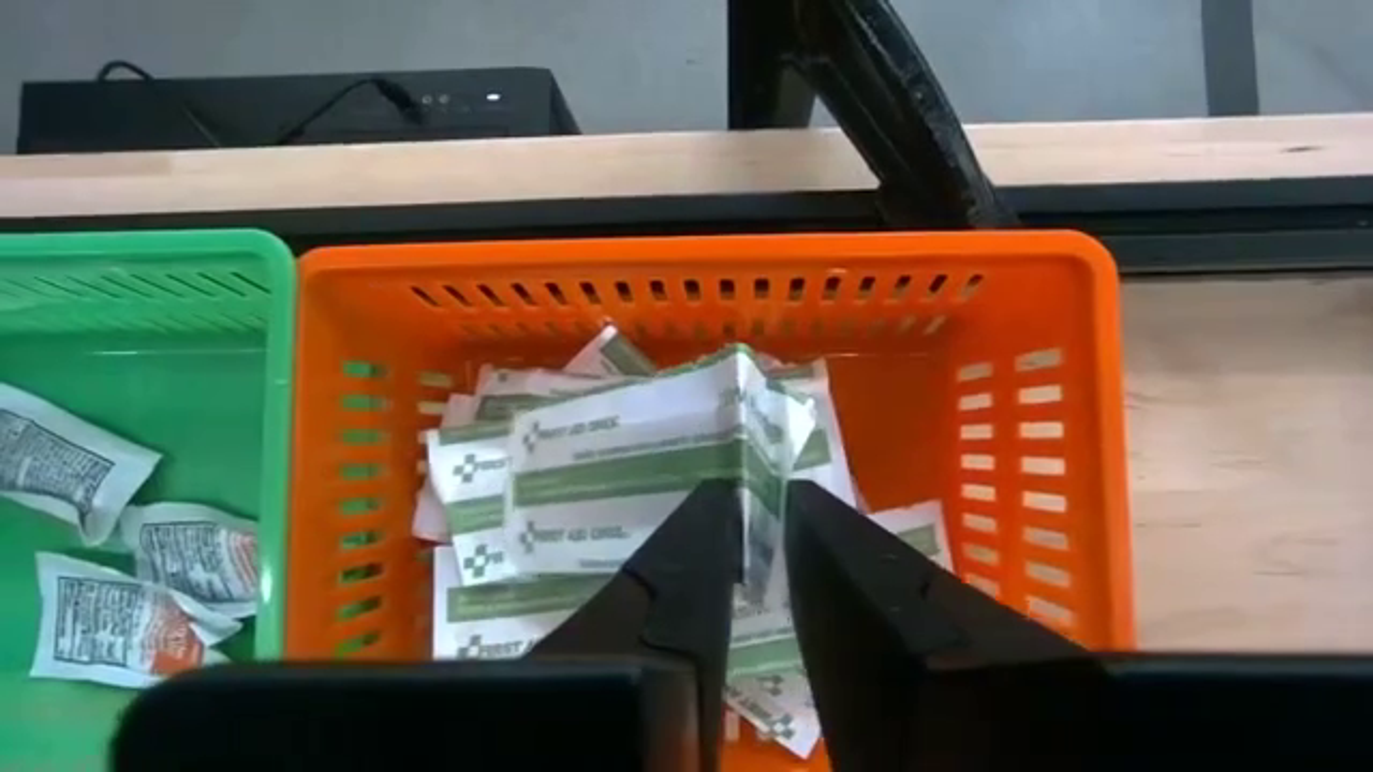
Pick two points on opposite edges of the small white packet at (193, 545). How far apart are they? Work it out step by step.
True span ≈ 2.2 cm
Endpoints: (179, 590), (207, 507)
Apparent span = √((207 − 179)² + (590 − 507)²) = 88 px
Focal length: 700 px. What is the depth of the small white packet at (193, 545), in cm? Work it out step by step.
Depth = focal length × true span / apparent span = 700 × 2.2 / 88 = 17.5 cm
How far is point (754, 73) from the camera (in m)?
0.191
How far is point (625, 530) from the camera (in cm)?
13.3
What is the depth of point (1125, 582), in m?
0.117
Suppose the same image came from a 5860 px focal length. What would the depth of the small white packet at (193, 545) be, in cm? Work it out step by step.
Depth = focal length × true span / apparent span = 5860 × 2.2 / 88 = 146.5 cm
